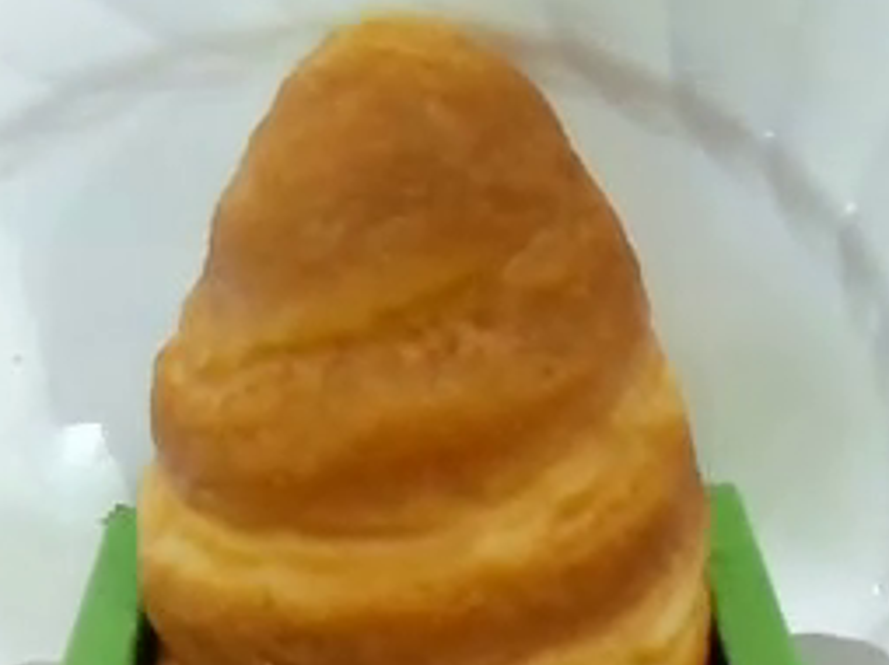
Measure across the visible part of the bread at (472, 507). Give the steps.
True size ≈ 5.3 cm
Edges: (141, 507), (705, 507)
Size in the image = 705 - 141 = 564 px
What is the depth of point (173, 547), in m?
0.11
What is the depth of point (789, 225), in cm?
12.9
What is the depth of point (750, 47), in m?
0.12
